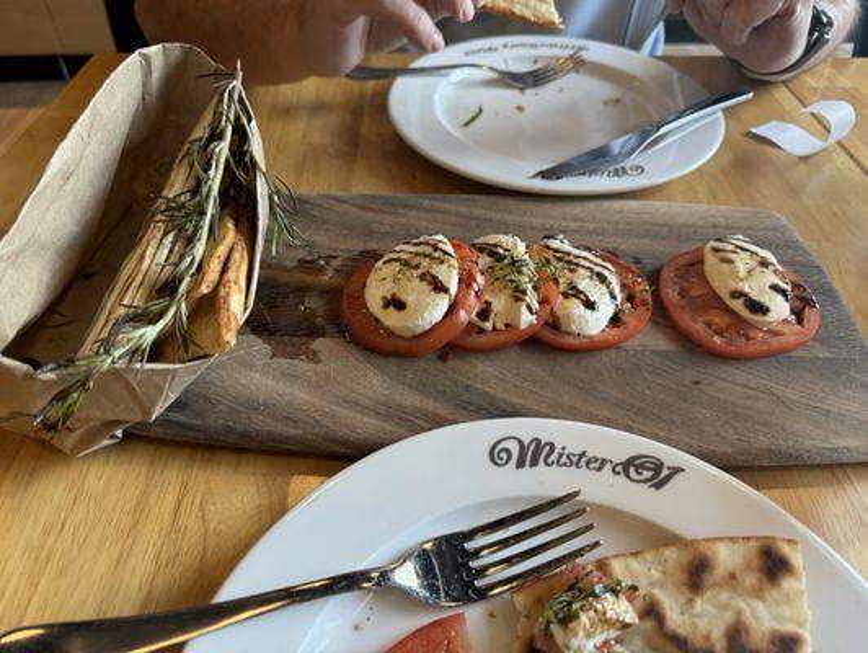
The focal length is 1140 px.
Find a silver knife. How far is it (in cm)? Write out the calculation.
Location: (640, 137)
Endpoints: (532, 177), (749, 90)
Size in pixels = sqrt((749 - 532)^2 + (177 - 90)^2) = 234 px
Physical size: about 16.0 cm
Distance = focal length * physical size / size in pixels = 1140 * 16.0 / 234 = 77.9 cm
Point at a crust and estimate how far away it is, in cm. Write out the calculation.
Location: (217, 306)
Endpoints: (183, 361), (250, 219)
Size in pixels = sqrt((250 - 183)^2 + (361 - 219)^2) = 157 px
Physical size: about 7.8 cm
Distance = focal length * physical size / size in pixels = 1140 * 7.8 / 157 = 56.6 cm
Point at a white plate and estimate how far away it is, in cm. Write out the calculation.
Location: (549, 115)
Endpoints: (389, 108), (721, 124)
Size in pixels = sqrt((721 - 389)^2 + (124 - 108)^2) = 332 px
Physical size: about 24.7 cm
Distance = focal length * physical size / size in pixels = 1140 * 24.7 / 332 = 84.8 cm
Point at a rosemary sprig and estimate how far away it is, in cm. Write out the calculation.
Location: (193, 235)
Endpoints: (53, 431), (252, 111)
Size in pixels = sqrt((252 - 53)^2 + (431 - 111)^2) = 377 px
Physical size: about 19.4 cm
Distance = focal length * physical size / size in pixels = 1140 * 19.4 / 377 = 58.7 cm
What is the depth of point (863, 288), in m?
0.71
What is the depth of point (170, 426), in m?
0.59
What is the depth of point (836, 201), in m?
0.78
